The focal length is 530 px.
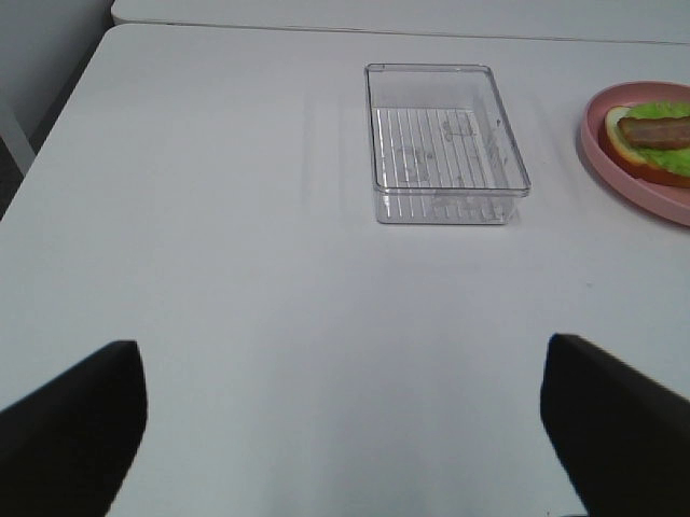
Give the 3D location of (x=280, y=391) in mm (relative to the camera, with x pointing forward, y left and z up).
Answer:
(374, 44, -110)

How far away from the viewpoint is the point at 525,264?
1.505 feet

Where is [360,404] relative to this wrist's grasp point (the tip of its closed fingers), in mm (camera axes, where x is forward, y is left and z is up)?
(249, -12, -86)

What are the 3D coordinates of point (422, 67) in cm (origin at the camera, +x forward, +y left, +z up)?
(56.5, -8.4, 17.7)

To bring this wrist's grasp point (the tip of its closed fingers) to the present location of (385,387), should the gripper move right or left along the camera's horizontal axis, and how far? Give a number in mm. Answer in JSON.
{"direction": "right", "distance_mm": 30}

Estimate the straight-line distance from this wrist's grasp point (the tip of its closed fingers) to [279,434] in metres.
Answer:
0.258

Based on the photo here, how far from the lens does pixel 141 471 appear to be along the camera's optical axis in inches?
13.24

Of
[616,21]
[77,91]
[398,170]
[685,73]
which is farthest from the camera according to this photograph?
[616,21]

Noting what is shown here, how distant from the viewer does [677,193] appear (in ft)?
1.691

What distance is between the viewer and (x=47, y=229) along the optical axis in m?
0.461

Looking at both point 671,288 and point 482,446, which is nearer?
point 482,446

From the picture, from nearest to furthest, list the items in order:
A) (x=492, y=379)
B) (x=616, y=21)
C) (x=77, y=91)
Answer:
1. (x=492, y=379)
2. (x=77, y=91)
3. (x=616, y=21)

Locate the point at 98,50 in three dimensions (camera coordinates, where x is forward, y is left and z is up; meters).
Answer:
(0.645, 0.293, 0.222)

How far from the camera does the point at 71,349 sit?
0.389 m

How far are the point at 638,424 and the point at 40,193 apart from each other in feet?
1.706

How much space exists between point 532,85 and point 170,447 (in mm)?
543

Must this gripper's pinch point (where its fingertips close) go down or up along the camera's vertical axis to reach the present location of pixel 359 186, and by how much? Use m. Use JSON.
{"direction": "up", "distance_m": 0.078}

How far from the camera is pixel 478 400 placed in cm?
37.6

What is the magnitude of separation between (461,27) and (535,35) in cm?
9.7

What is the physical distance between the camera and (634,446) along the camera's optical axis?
0.089 m

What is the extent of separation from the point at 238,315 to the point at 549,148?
36.7 cm

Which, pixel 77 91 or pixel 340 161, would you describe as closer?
pixel 340 161

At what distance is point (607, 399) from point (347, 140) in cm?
48.0

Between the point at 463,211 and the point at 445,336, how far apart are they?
12.3cm

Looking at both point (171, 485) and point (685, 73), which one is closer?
point (171, 485)

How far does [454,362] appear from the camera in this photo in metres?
0.394

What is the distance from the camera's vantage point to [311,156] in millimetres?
538
